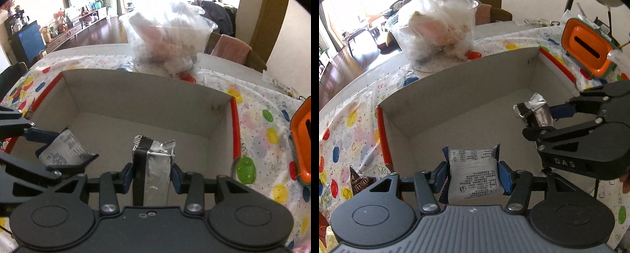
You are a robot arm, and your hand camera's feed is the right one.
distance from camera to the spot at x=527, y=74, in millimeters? It's 263 millimeters away.
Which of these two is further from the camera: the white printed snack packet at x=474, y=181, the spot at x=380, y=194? The more distant is the white printed snack packet at x=474, y=181.
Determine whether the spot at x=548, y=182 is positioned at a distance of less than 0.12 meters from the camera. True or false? true
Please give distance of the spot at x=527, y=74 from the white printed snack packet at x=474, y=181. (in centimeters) About 22.9 centimeters, straight-line.
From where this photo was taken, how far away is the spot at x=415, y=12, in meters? It's roughly 0.184 meters from the lens.
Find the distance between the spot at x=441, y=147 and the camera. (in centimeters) I'd estimate 24.8 centimeters.
